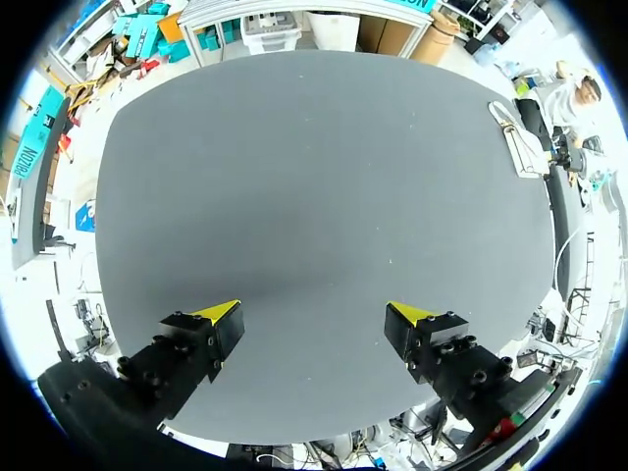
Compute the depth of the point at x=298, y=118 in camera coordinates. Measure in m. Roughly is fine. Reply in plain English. The point at x=298, y=118 is at a depth of 0.27 m.
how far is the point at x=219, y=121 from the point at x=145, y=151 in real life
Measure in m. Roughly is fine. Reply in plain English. The Euclidean distance from the point at x=145, y=151 to the point at x=219, y=121 measures 0.14 m.
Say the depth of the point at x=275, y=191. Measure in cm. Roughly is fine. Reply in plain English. Relative to the camera, the point at x=275, y=191 sits at a depth of 25 cm.
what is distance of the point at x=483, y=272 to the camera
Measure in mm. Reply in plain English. In this image, the depth of the point at x=483, y=272 is roughly 276 mm.
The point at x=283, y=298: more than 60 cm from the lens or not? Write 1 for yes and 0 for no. 0
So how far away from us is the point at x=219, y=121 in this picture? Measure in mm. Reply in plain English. The point at x=219, y=121 sits 254 mm from the camera.
